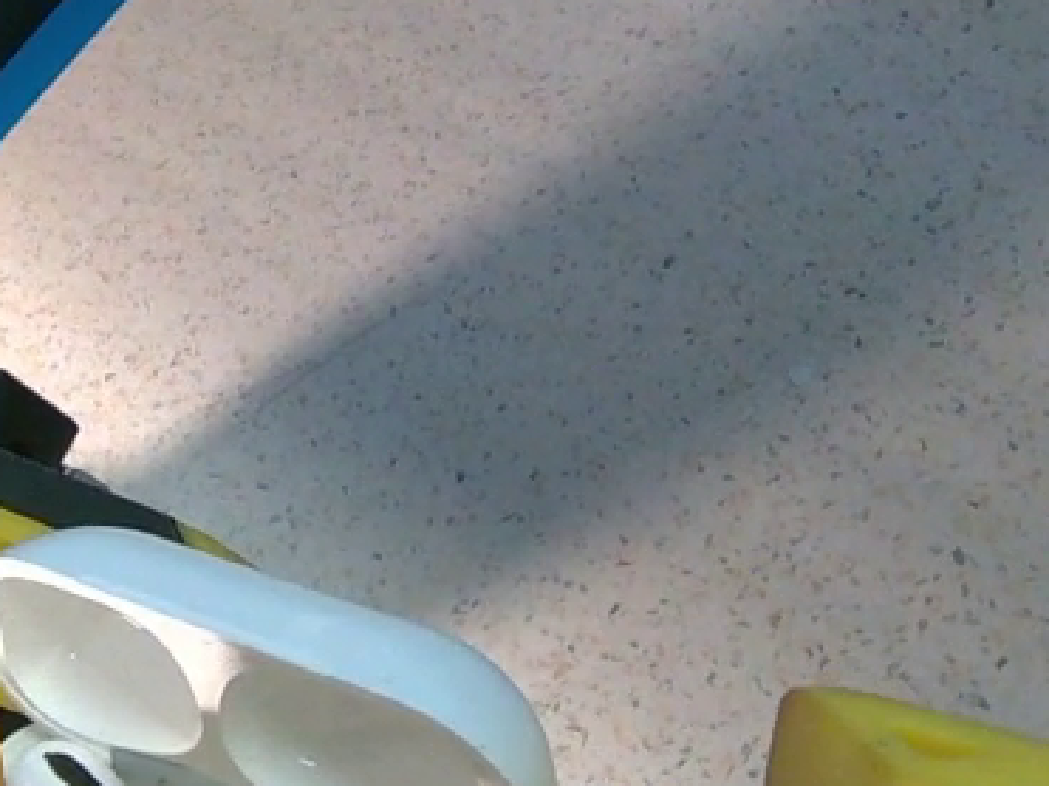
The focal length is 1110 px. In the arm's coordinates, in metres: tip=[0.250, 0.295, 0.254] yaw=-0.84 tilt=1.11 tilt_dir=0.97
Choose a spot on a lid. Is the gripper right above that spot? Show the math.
Lid: at (281, 708)
Where the gripper would land: (385, 747)
Offset right in the image: about -0.005 m
Offset up in the image: about 0.002 m
Image right, in the arm's axes = (cos(yaw), sin(yaw)) = (cos(-0.84), sin(-0.84)) = (0.667, -0.745)
Image up, in the arm's axes = (-sin(yaw), cos(yaw)) = (0.745, 0.667)
Move = offset right * image right + offset up * image up = -0.005 * (0.667, -0.745) + 0.002 * (0.745, 0.667) = (-0.002, 0.005) m
Target = tip + move = (0.250, 0.295) + (-0.002, 0.005) = (0.248, 0.300) m
Length of the move = sqrt((-0.002)^2 + 0.005^2) = 0.005 m
Lined up (within 0.02 m)? 0.005 < 0.02, so yes
